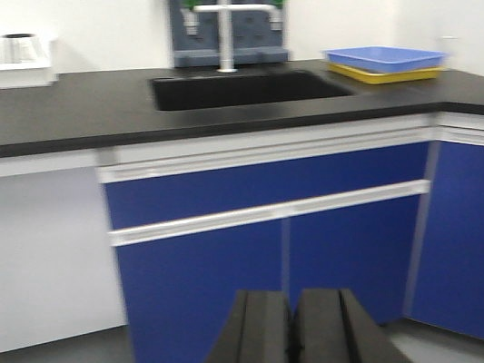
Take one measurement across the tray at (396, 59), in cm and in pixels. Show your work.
True span ≈ 33.8 cm
Opposite edges: (328, 59), (442, 59)
Span in pixels = 442 - 328 = 114 px
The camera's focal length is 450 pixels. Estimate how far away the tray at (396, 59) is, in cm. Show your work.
Distance = focal length · true span / span in pixels = 450 · 33.8 / 114 = 133.4 cm
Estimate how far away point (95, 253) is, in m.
1.33
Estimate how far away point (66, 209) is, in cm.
124.9
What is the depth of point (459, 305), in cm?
131.9
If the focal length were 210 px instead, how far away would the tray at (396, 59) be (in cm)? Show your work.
Distance = focal length · true span / span in pixels = 210 · 33.8 / 114 = 62.3 cm
